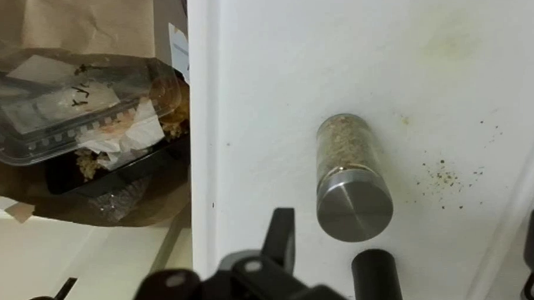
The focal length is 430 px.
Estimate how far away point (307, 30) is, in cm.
28.8
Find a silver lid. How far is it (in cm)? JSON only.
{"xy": [355, 203], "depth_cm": 24.5}
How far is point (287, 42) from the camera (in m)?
0.292
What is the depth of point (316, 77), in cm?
30.5
